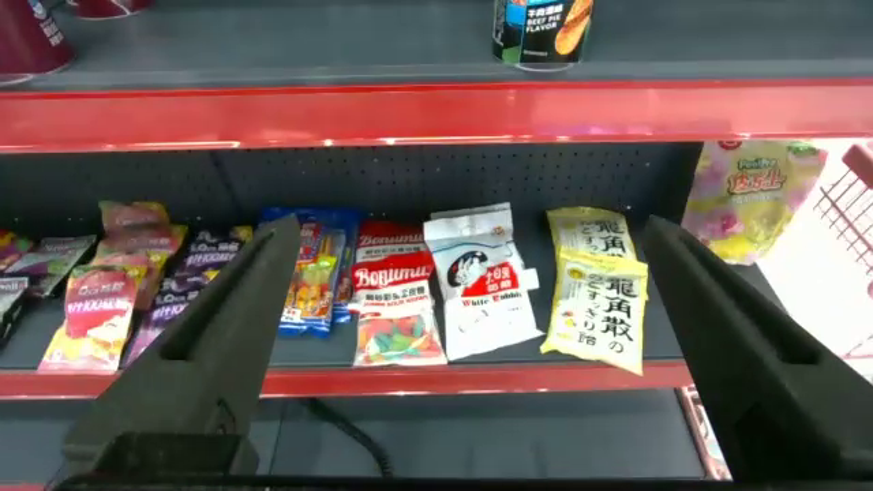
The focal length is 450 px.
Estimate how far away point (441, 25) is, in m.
0.354
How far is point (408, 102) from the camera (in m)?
0.301
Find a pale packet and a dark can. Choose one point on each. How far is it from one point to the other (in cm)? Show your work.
Pale packet: at (750, 191), depth: about 66.2 cm
Dark can: at (542, 32), depth: about 28.4 cm
Gap across the image: about 40.7 cm
Depth gap = 66.2 - 28.4 = 37.8 cm
Straight-line distance = sqrt(gap across the image^2 + depth gap^2) = sqrt(40.7^2 + 37.8^2) = 55.5 cm
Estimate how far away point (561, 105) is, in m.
0.303
